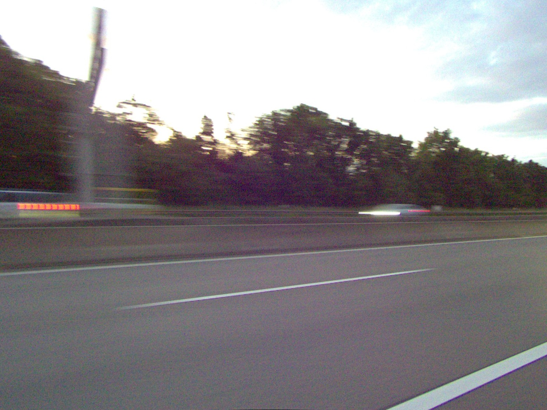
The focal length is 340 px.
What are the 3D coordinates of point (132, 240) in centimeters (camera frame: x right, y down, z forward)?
(-364, 88, 871)

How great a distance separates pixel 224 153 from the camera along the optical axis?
46.5 metres

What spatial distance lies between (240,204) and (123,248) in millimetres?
30852

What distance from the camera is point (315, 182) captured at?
1725 inches

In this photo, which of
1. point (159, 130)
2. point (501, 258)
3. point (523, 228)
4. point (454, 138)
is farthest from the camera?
point (454, 138)

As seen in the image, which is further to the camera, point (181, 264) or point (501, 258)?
point (501, 258)

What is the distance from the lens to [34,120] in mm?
29858

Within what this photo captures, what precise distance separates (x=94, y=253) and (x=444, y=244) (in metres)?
12.8

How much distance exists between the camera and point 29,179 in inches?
1191

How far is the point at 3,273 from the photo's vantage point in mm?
6838

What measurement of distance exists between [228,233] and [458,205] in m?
66.1

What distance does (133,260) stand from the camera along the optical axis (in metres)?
8.56

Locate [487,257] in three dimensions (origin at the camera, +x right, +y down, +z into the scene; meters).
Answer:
(6.64, 1.55, 10.48)

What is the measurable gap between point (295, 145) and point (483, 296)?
44958 mm

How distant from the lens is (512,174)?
248ft

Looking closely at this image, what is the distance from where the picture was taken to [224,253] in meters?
9.82

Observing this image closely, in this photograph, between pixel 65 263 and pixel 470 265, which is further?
pixel 470 265

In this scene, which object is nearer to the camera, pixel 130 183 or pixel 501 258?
pixel 501 258

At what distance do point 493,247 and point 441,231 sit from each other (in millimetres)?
2601

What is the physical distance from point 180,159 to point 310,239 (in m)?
25.1

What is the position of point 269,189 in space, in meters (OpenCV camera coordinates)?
(-0.51, -1.86, 41.01)

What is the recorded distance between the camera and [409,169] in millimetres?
55828

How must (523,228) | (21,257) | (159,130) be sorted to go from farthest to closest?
(159,130), (523,228), (21,257)
